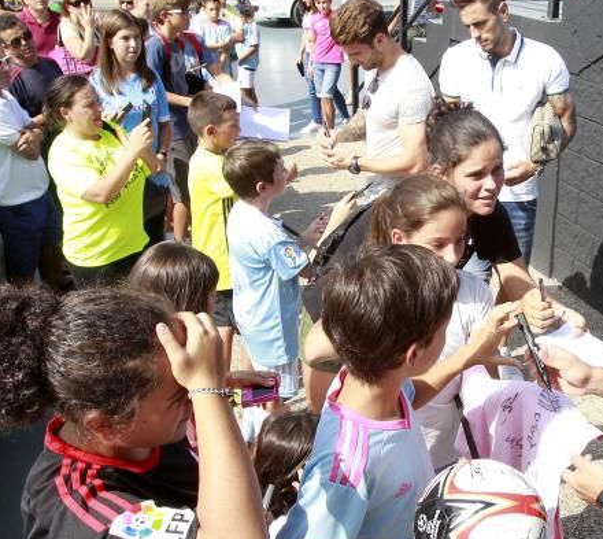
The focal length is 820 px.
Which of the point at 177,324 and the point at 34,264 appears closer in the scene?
the point at 177,324

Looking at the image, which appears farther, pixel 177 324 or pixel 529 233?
pixel 529 233

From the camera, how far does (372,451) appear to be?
174 cm

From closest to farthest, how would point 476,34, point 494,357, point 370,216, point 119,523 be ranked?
point 119,523, point 494,357, point 370,216, point 476,34

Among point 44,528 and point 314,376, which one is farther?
point 314,376

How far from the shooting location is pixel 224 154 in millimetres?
4169

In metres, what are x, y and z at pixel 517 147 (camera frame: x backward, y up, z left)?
(-4.47, 0.68, -1.20)

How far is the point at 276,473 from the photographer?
227 centimetres

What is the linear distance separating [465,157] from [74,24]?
575 cm

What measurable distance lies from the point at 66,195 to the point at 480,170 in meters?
2.22

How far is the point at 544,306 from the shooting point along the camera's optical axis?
244 cm

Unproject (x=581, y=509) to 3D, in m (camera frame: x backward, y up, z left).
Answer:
(-3.51, -1.05, -1.23)

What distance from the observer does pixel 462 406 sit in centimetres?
247

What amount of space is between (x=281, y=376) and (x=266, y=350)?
18 cm

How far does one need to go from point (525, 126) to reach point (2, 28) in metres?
3.79

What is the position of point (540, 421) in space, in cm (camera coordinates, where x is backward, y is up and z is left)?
(-213, -40, -63)

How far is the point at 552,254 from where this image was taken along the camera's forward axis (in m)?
5.84

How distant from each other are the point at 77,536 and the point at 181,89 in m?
6.01

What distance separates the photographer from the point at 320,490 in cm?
168

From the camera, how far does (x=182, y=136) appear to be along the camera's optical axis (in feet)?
23.2

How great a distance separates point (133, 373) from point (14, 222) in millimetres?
3601

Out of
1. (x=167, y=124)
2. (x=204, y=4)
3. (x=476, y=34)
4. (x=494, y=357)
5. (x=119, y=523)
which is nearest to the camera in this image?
(x=119, y=523)

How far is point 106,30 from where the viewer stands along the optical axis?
5521 mm
